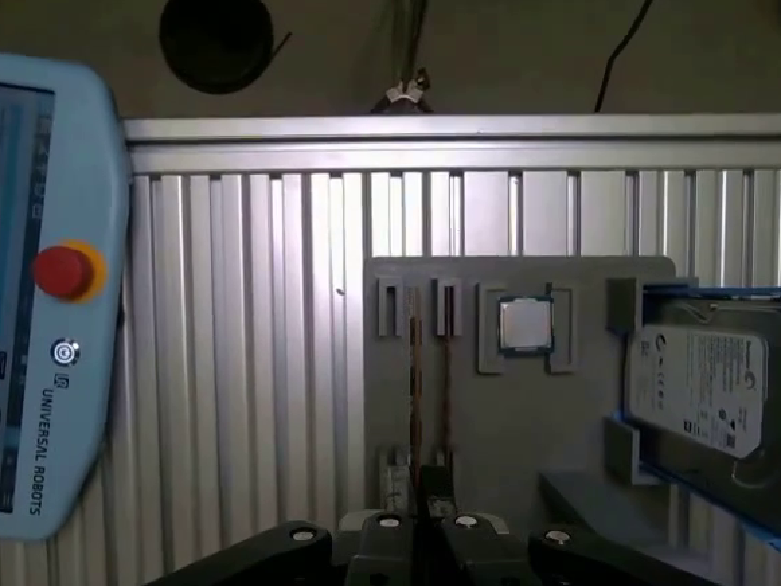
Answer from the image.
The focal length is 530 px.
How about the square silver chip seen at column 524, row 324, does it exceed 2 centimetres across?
yes
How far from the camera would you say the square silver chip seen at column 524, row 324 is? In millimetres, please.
I'd say 338 millimetres.
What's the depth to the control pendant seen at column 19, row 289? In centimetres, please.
The depth is 32.1 centimetres.
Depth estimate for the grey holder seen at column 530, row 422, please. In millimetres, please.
About 353 millimetres from the camera.
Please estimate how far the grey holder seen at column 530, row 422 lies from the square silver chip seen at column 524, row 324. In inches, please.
My estimate is 2.7 inches.
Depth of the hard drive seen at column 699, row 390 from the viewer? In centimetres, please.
Somewhere near 27.3 centimetres.
